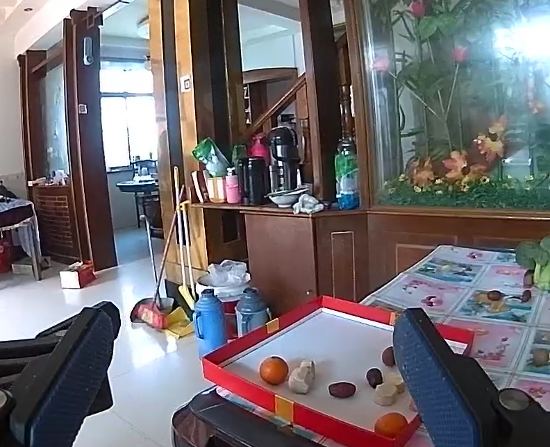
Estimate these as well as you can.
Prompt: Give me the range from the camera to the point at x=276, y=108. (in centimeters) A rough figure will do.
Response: 235cm

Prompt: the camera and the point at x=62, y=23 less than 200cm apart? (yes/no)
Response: no

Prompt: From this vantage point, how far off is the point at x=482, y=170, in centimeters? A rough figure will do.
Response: 157cm

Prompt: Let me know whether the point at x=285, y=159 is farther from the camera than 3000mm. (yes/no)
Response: no

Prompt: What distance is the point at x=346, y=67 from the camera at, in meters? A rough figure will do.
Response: 2.03m

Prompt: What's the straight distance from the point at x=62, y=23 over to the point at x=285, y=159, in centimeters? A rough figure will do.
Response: 310cm

